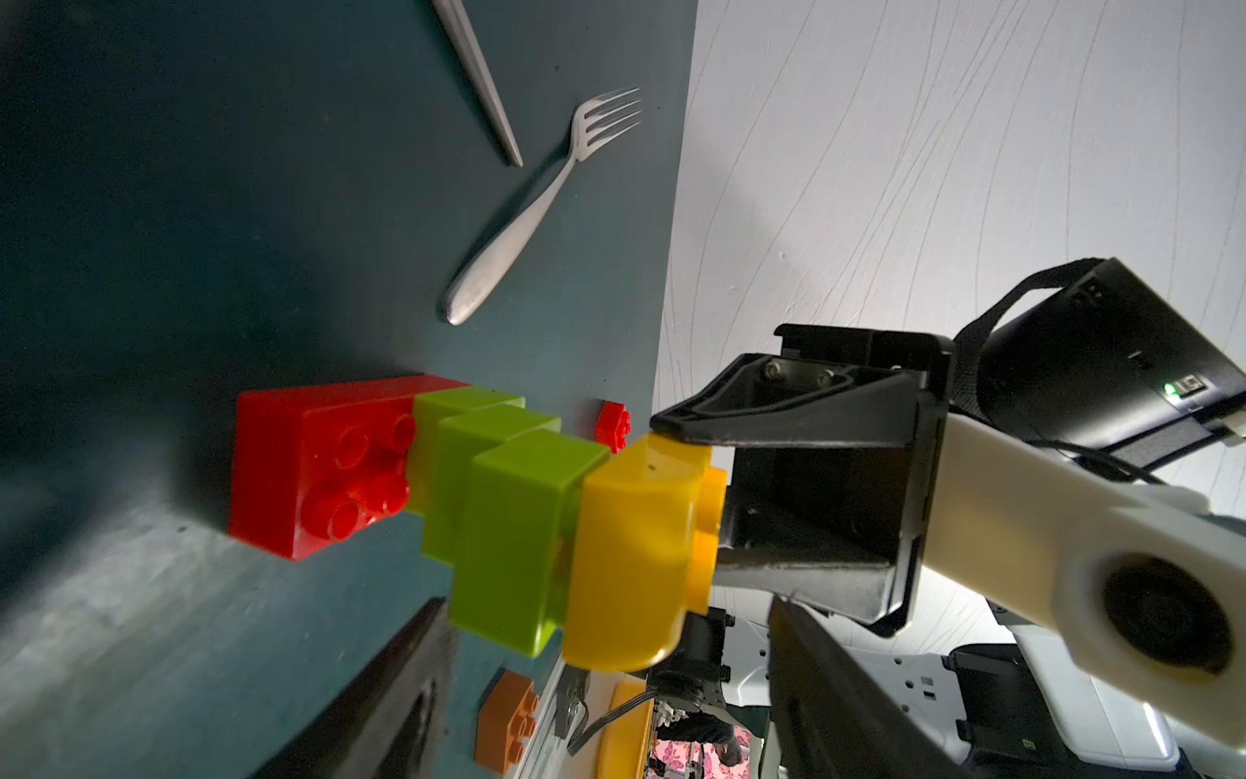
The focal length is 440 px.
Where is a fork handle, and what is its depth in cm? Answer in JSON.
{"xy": [490, 263], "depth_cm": 17.5}
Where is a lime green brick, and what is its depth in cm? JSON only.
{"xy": [525, 482], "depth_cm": 8.0}
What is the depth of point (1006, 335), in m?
0.186
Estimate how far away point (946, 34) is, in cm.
51.2
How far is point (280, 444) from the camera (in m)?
0.093
